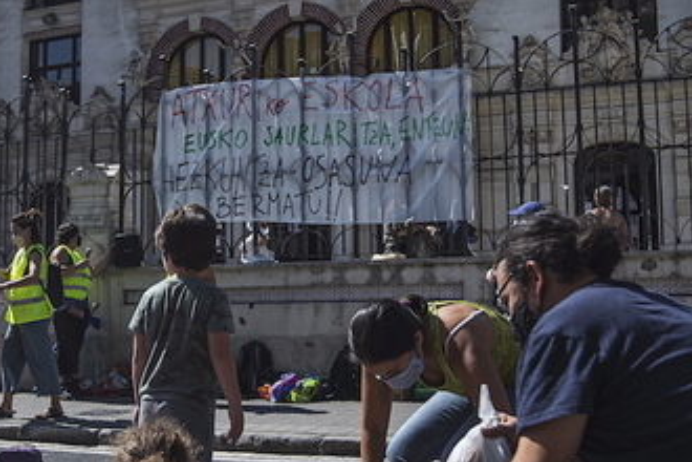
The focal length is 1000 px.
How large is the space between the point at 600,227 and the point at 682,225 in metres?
15.0

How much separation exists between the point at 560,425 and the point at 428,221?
9.53m

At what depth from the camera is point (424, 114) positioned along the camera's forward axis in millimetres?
12270

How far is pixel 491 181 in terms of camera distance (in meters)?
12.2

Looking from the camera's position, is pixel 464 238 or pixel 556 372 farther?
pixel 464 238

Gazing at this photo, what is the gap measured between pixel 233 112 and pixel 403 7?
11.2 metres

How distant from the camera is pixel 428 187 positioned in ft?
39.9

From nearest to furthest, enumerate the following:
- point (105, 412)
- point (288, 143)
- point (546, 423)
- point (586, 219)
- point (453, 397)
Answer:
1. point (546, 423)
2. point (586, 219)
3. point (453, 397)
4. point (105, 412)
5. point (288, 143)

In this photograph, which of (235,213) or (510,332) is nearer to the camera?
(510,332)

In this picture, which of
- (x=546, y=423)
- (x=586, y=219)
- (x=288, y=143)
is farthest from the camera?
(x=288, y=143)

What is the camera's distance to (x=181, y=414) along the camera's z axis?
4.60 metres

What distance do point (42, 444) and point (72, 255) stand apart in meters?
2.84

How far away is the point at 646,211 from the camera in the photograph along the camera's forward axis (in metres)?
11.2

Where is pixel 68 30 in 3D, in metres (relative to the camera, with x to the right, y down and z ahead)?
(-7.52, -5.41, 26.58)

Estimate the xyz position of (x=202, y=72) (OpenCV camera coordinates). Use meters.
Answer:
(-3.62, -3.97, 24.90)

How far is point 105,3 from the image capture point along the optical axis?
25.9m

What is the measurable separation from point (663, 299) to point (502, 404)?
126 cm

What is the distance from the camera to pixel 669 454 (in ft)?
8.79

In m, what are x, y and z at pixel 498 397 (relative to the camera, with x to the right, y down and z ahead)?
(0.61, 0.67, 4.05)

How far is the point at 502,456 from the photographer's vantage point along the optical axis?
11.8 ft

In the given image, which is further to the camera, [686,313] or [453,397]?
[453,397]

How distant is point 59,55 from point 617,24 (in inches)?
579

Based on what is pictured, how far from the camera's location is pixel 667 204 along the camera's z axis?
15.4 metres
